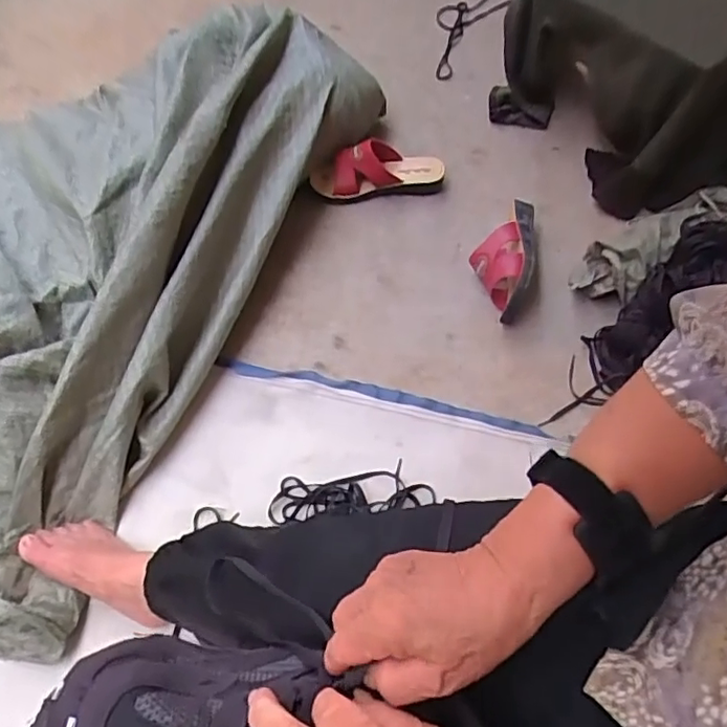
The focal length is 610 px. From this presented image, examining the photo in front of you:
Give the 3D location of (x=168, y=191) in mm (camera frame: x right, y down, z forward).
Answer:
(-270, -238, 842)

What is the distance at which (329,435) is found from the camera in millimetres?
869

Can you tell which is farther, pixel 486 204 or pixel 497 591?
pixel 486 204

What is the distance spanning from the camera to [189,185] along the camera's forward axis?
860 millimetres

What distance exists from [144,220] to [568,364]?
64.5cm

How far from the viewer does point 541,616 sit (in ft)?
1.006

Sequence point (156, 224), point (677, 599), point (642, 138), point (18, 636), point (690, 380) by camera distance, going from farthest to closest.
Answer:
point (642, 138), point (156, 224), point (18, 636), point (677, 599), point (690, 380)

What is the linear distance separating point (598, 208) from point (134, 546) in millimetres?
920

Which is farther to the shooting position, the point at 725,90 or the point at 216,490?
the point at 725,90

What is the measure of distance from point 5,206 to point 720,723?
101.0cm

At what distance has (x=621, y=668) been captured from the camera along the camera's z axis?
0.337 metres

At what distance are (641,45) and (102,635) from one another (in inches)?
47.85

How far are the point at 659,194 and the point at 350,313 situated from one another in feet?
1.917

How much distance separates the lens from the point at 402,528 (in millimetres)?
451

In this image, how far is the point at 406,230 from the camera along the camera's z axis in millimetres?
1056

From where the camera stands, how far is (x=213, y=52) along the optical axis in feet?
3.469

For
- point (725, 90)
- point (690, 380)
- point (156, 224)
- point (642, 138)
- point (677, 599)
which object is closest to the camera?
point (690, 380)

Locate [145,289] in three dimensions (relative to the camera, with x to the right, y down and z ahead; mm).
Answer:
(-285, -97, 796)

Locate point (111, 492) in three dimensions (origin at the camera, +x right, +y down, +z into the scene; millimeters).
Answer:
(-330, 169, 797)

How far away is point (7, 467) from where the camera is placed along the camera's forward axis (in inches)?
29.91

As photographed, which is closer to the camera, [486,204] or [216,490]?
[216,490]

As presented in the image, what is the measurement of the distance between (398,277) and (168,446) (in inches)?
17.55

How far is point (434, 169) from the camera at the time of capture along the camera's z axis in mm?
1084
